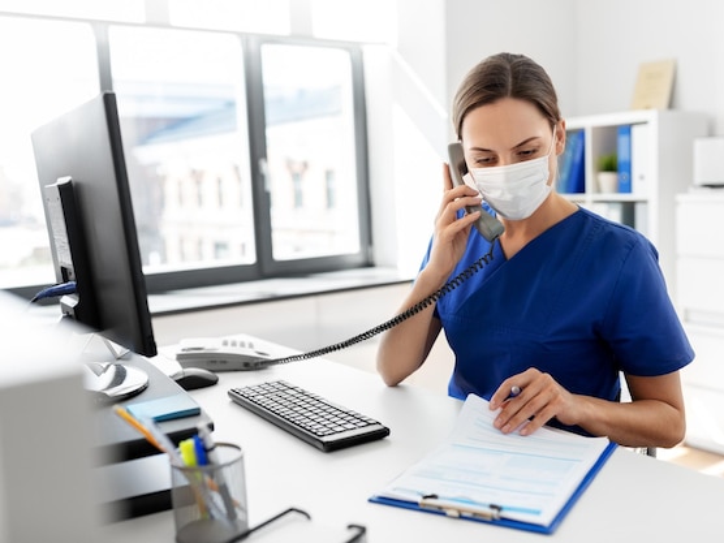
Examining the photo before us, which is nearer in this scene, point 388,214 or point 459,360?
point 459,360

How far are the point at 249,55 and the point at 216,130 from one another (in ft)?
1.15

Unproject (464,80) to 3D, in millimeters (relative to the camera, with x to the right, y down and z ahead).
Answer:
(199, -372, 1479)

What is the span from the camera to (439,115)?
3379mm

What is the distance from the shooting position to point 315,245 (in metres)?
3.62

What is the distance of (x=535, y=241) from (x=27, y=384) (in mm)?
1150

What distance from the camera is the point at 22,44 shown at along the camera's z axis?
2779mm

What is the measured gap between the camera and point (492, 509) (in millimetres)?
886

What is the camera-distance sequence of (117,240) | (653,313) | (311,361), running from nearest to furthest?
(117,240) < (653,313) < (311,361)

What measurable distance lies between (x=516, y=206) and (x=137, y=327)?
74cm

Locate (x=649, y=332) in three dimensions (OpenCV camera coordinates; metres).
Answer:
(0.49, 0.10, 1.29)

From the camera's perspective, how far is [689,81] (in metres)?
3.40

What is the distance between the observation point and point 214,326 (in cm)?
273

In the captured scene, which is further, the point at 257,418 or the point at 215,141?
the point at 215,141

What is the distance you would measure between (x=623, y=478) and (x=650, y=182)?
96.7 inches

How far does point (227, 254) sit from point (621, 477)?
8.44ft

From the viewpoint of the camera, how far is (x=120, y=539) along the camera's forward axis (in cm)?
89

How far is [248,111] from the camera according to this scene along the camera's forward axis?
327cm

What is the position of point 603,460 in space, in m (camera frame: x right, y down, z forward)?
(0.33, 0.26, 1.04)

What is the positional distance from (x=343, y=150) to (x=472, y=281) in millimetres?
2265

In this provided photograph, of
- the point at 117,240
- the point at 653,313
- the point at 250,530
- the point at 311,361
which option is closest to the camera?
the point at 250,530

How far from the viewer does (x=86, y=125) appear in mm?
1083

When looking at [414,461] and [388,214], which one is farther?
[388,214]
